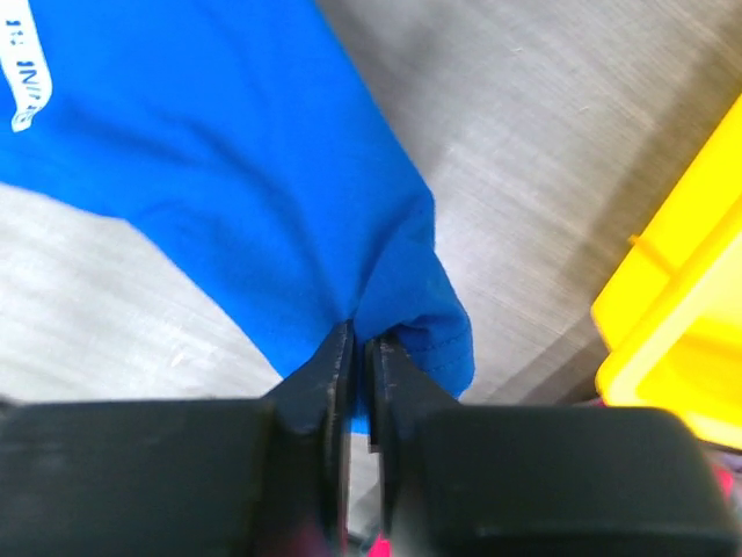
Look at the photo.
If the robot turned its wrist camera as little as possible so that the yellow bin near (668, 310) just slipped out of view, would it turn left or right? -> left
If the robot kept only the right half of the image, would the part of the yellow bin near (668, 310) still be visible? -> yes
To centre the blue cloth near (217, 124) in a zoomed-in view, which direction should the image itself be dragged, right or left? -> right
